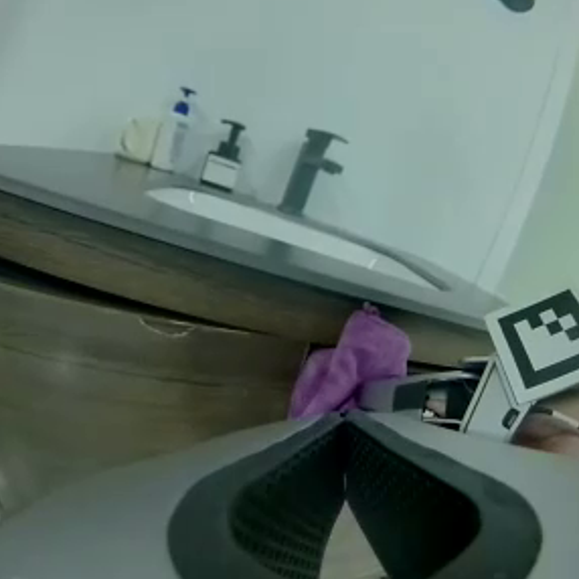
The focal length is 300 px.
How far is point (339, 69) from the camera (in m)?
0.64
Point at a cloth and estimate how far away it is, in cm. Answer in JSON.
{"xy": [351, 363], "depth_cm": 23.6}
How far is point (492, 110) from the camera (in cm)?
76.1
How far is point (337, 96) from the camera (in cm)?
65.3
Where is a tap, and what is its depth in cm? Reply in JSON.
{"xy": [312, 169], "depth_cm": 61.0}
